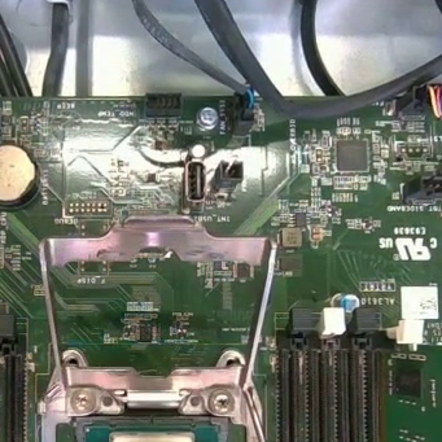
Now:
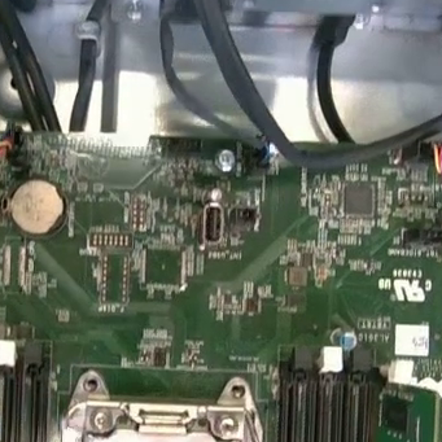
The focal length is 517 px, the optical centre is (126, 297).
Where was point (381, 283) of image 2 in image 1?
[382, 242]
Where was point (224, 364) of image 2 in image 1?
[217, 337]
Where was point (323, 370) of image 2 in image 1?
[324, 333]
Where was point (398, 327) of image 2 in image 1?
[404, 289]
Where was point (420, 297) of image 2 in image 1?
[425, 255]
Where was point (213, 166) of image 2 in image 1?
[194, 125]
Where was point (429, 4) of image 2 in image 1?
out of view
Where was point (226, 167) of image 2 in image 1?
[208, 126]
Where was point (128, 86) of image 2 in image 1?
[103, 50]
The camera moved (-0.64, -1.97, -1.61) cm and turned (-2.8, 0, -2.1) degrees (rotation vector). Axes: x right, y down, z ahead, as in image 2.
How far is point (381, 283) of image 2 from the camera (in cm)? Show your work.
Match in image 1: (382, 242)
Lens distortion: small
Without the rotation = (382, 242) rotated by (2.8, 0, 2.1) degrees = (386, 226)
Parallax in y = 226 - 283 = -57 px
Pixels from centre = 226 - 297 = -71 px
Depth = (focal length * move down - pixels from centre * move ahead) / parallax = (517 * (-1.97) - (-71) * (-1.61)) / (-57) = (-1018.49 - 114.31) / (-57) = -1132.8 / (-57) = 19.9 cm
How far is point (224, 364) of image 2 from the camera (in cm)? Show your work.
Match in image 1: (217, 337)
Lens distortion: small
Without the rotation = (217, 337) rotated by (2.8, 0, 2.1) degrees = (216, 315)
Parallax in y = 315 - 364 = -49 px
Pixels from centre = 315 - 297 = 18 px
Depth = (focal length * move down - pixels from centre * move ahead) / parallax = (517 * (-1.97) - 18 * (-1.61)) / (-49) = (-1018.49 - (-28.98)) / (-49) = -989.51 / (-49) = 20.2 cm
